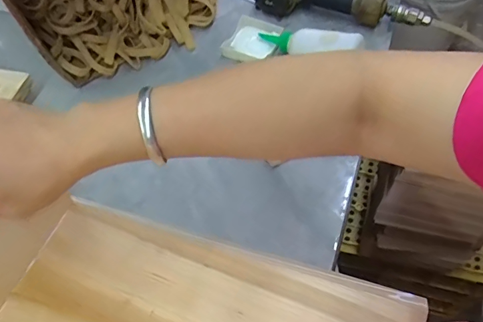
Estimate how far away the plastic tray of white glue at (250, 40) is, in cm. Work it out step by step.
Edge pixels: (229, 37), (278, 52)
Real span ≈ 7.7 cm
Span in the image = √((278 − 229)² + (52 − 37)²) = 51 px
Focal length ≈ 420 px
Distance from the camera = focal length × real span ÷ span in the image = 420 × 7.7 ÷ 51 = 63.4 cm
